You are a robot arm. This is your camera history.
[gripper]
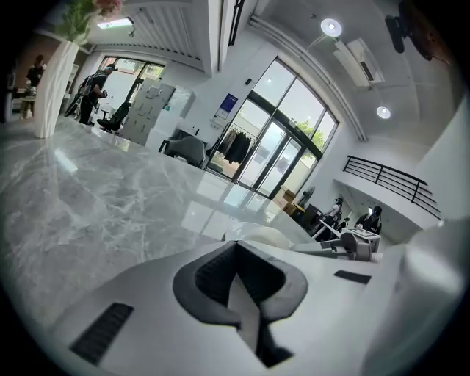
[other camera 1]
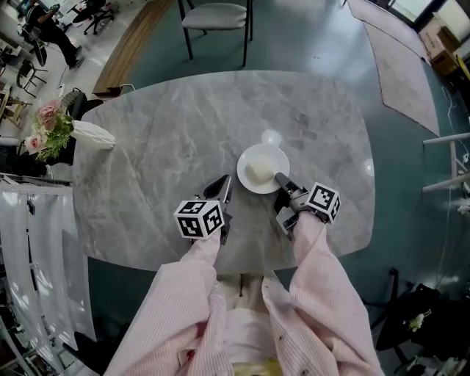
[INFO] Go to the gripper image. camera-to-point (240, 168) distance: 11.3 feet.
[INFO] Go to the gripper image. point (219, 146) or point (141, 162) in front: Point (141, 162).
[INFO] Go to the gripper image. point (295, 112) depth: 9.8 feet.
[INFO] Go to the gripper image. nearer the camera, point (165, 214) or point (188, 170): Point (165, 214).
